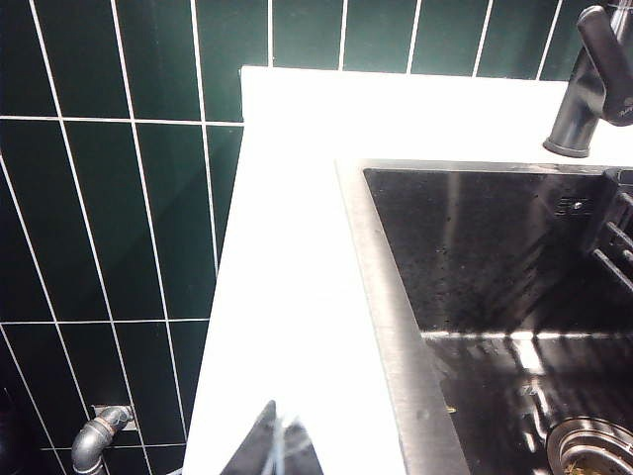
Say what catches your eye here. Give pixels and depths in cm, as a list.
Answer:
- grey pipe elbow [99,439]: 74.8 cm
- drain [593,446]: 42.4 cm
- counter [297,278]: 26.6 cm

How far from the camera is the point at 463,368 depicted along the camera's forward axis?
1.599ft

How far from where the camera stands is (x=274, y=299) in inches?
9.81

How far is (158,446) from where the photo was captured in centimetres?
82.8

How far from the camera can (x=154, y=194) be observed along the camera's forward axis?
55.9 cm

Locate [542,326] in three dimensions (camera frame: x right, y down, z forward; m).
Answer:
(0.253, 0.102, 0.525)

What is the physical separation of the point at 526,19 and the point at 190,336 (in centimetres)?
60.9

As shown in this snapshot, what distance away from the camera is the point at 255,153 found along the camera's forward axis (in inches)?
16.48

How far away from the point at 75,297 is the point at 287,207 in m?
0.45

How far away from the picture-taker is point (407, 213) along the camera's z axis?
43.3 cm

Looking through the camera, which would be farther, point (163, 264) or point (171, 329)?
point (171, 329)

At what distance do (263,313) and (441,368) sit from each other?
0.31m

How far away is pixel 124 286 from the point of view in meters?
0.63

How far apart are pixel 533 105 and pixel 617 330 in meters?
0.28

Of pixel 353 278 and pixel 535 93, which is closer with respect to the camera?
pixel 353 278

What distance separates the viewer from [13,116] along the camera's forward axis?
0.50 meters

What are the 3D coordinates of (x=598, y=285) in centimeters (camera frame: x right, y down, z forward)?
(28.6, 4.9, 47.2)

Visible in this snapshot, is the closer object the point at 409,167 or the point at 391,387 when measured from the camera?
the point at 391,387
